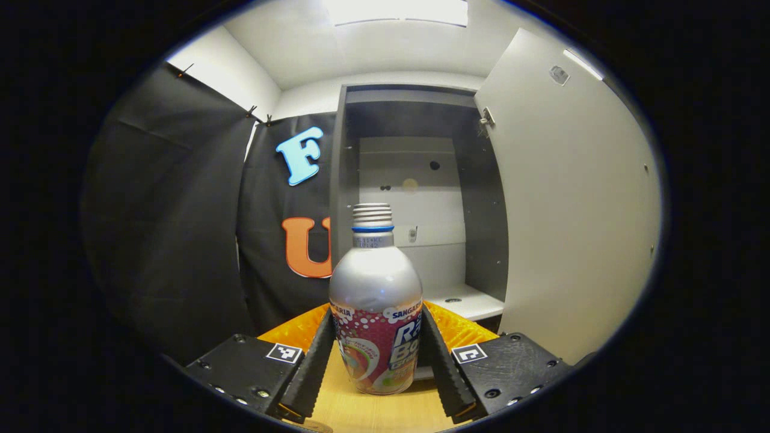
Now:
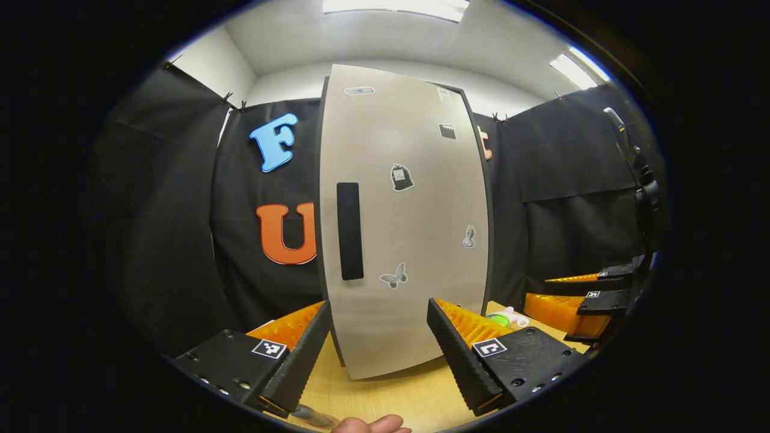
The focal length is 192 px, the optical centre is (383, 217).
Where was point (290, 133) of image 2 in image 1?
[316, 147]
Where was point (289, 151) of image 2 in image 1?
[315, 165]
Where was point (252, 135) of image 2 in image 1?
[279, 148]
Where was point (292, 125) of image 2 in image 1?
[317, 139]
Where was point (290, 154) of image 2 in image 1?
[316, 167]
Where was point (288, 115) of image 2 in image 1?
[313, 129]
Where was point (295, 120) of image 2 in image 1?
[320, 134]
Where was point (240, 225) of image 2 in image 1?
[266, 236]
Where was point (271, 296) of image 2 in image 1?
[293, 308]
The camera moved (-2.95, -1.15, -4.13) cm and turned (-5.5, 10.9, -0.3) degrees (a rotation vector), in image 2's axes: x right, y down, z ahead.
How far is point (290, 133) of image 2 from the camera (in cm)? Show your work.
Match in image 1: (316, 147)
Lens distortion: too large to triangulate
Estimated depth ≈ 80.1 cm
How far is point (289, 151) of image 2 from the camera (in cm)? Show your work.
Match in image 1: (315, 165)
Lens distortion: too large to triangulate
Estimated depth ≈ 79.8 cm
